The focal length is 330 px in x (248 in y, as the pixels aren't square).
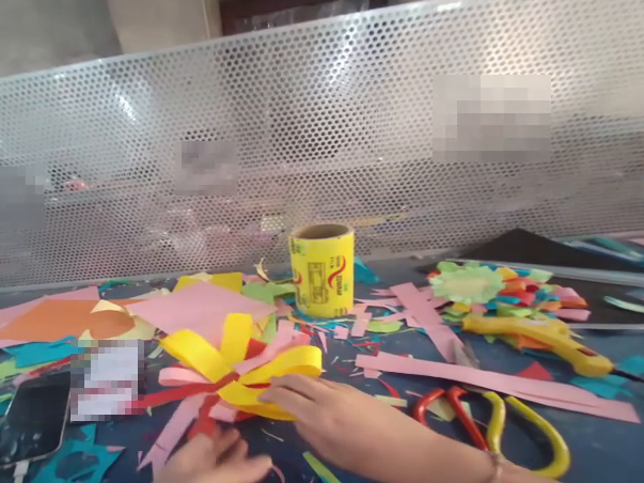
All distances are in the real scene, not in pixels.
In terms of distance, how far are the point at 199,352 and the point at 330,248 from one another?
24.2 cm

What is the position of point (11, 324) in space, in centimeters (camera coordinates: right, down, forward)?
(-55.8, 19.2, 46.0)

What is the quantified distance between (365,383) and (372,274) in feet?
1.076

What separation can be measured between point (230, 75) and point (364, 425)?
325.5 centimetres

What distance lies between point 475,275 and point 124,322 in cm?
55.4

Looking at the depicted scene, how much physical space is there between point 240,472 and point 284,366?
146mm

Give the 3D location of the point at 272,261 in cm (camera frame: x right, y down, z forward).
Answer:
(-11.3, 6.0, 79.4)

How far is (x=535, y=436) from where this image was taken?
324mm

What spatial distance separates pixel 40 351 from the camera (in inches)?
15.24

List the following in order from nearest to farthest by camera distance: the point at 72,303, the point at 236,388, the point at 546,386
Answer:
the point at 236,388 < the point at 546,386 < the point at 72,303

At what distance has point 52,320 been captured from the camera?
479mm

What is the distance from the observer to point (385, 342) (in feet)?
1.510

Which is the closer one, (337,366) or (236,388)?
(236,388)

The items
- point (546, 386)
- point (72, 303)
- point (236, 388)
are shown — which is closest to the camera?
point (236, 388)

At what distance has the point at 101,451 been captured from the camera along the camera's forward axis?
0.792ft

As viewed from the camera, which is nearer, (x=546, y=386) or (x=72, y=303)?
(x=546, y=386)

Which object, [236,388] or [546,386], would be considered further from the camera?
[546,386]

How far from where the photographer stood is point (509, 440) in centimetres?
31.9

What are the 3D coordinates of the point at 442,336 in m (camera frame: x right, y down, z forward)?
(0.150, 0.165, 0.478)

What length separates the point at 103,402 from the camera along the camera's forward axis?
296 mm

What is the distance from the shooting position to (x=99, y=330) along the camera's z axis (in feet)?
1.487

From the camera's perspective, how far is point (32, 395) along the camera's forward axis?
0.962 ft

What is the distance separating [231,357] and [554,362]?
0.350 metres
